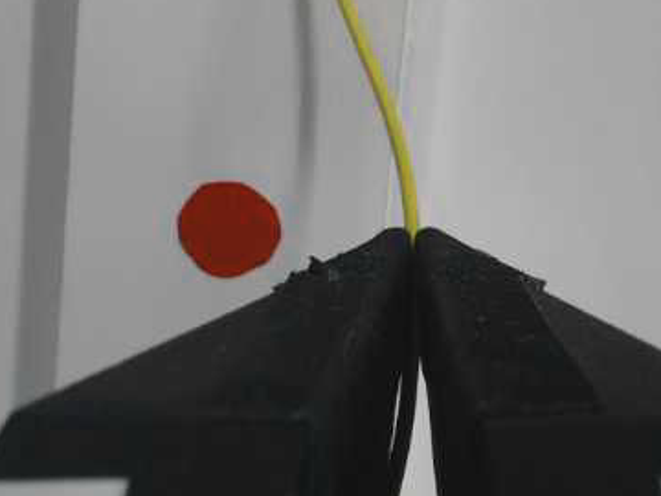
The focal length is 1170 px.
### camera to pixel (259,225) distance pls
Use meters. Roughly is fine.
0.19 meters

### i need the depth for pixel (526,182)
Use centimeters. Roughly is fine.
20 centimeters

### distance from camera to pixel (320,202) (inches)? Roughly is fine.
7 inches

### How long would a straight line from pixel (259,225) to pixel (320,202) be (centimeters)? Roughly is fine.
1 centimeter

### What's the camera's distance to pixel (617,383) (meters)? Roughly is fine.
0.09 meters

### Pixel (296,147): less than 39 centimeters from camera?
yes

